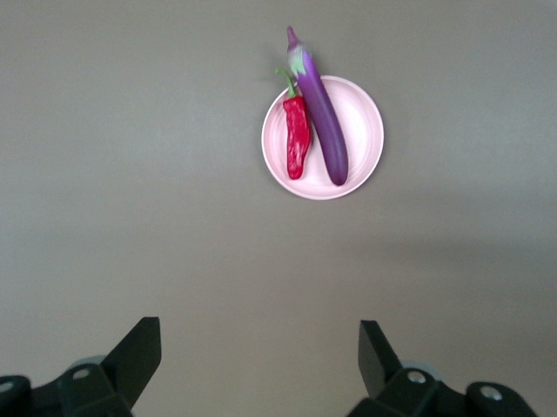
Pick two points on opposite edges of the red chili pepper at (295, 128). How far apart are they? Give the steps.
Real span ≈ 15.8 cm
Opposite edges: (290, 76), (301, 174)
Span in pixels = √((301 − 290)² + (174 − 76)²) = 99 px
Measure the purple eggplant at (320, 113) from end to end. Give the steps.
Real span ≈ 24.7 cm
Opposite edges: (290, 27), (345, 181)
Span in pixels = √((345 − 290)² + (181 − 27)²) = 164 px
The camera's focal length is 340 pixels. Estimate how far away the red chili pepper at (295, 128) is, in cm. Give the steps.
Distance from the camera = focal length × real span / span in pixels = 340 × 15.8 / 99 = 54.3 cm
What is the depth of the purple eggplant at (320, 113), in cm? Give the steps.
Distance from the camera = focal length × real span / span in pixels = 340 × 24.7 / 164 = 51.2 cm
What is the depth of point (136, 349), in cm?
12.6
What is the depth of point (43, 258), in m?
0.667
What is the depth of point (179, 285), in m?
0.642
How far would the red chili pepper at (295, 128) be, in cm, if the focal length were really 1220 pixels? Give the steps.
Distance from the camera = focal length × real span / span in pixels = 1220 × 15.8 / 99 = 194.7 cm
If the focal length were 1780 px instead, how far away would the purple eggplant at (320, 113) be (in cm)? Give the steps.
Distance from the camera = focal length × real span / span in pixels = 1780 × 24.7 / 164 = 268.1 cm
